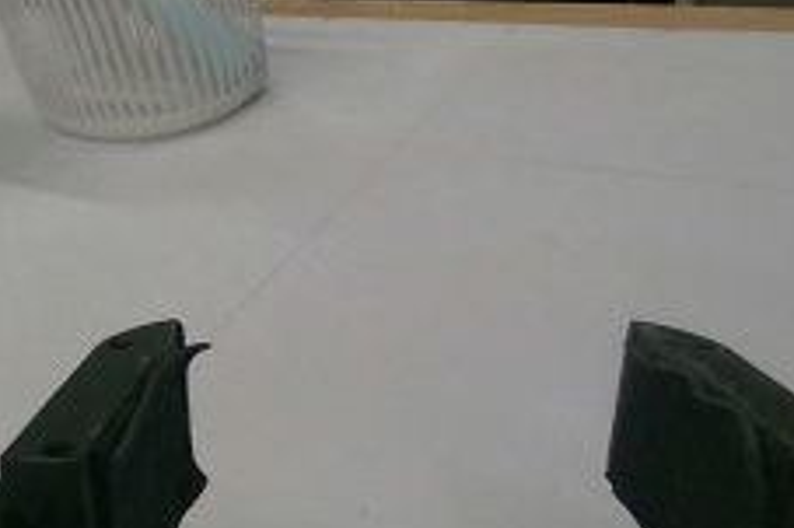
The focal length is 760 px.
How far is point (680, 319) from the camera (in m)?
0.216
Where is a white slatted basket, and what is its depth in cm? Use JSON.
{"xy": [127, 12], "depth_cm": 31.3}
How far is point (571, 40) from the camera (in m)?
0.383
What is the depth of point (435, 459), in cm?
19.0
